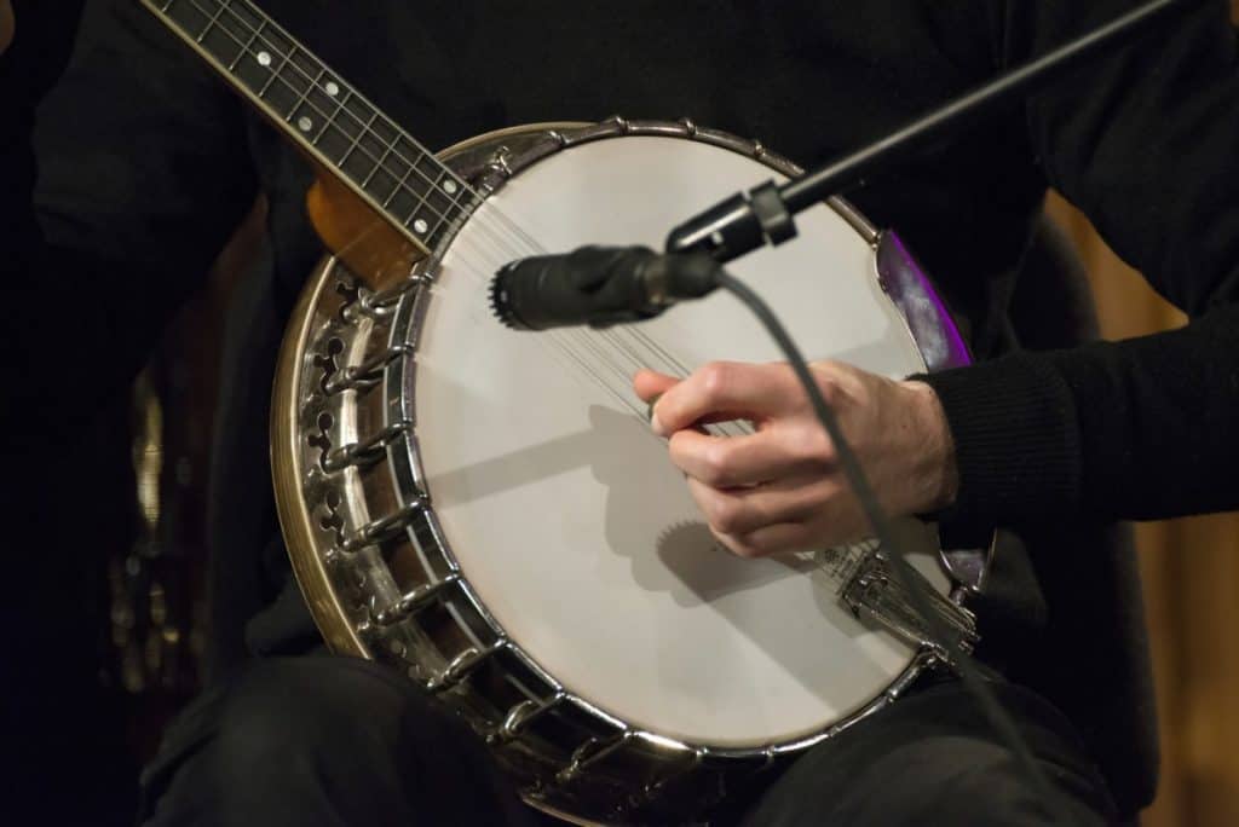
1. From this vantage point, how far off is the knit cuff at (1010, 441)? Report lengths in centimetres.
104.4 centimetres.
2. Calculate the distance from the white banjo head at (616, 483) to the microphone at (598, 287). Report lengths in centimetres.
25.7 centimetres.
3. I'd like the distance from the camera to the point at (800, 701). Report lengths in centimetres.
106.8 centimetres.
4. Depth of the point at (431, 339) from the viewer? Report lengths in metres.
1.049 metres.
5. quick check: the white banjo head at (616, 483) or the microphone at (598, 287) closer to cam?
The microphone.
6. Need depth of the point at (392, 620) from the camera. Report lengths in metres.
1.035 metres.
